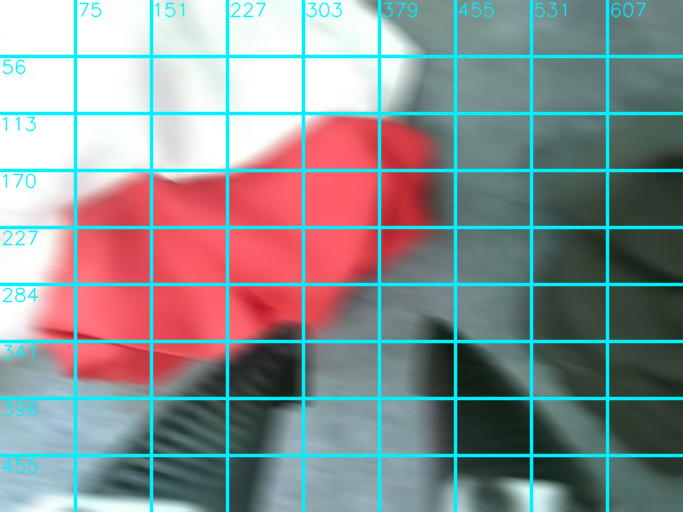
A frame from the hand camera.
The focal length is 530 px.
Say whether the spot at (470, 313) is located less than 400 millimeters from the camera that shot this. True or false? True.
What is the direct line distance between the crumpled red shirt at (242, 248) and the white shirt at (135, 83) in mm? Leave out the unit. 77
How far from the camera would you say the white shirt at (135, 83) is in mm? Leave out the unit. 199
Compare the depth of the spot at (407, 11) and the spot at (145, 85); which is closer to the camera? spot at (145, 85)
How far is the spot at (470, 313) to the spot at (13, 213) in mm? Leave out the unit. 206
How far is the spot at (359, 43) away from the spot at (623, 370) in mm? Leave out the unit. 191
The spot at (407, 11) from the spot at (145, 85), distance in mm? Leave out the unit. 132
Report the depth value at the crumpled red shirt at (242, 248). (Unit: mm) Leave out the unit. 228
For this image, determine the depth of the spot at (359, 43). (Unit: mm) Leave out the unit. 251
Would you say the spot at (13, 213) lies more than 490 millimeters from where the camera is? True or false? False.
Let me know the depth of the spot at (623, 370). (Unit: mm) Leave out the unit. 239
